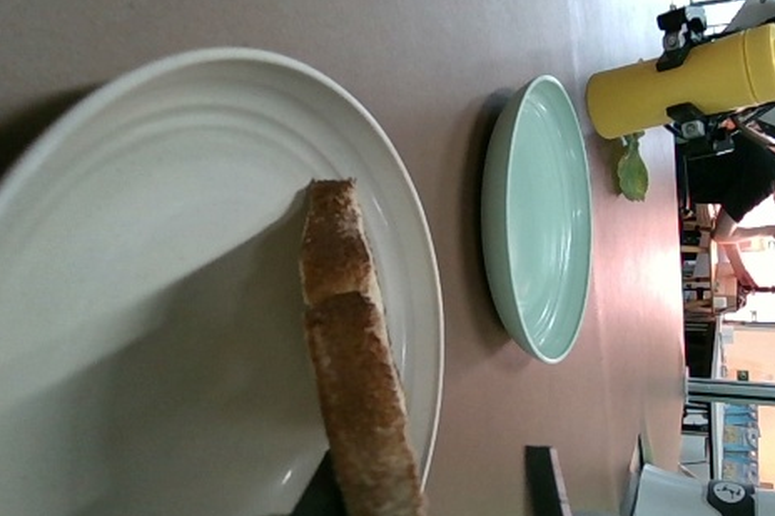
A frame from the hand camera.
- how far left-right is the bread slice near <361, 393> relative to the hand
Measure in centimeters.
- The left/right gap between the gripper fingers and the bread slice near <361, 393> measures 1.5 centimeters left.
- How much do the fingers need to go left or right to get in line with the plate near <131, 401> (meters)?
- I need to move sideways to line up with the plate near <131, 401>, and the move is 0.082 meters left.
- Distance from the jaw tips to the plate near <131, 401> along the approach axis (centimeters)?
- The forward offset of the plate near <131, 401> from the gripper's fingertips along the gripper's axis is 0.7 centimeters.
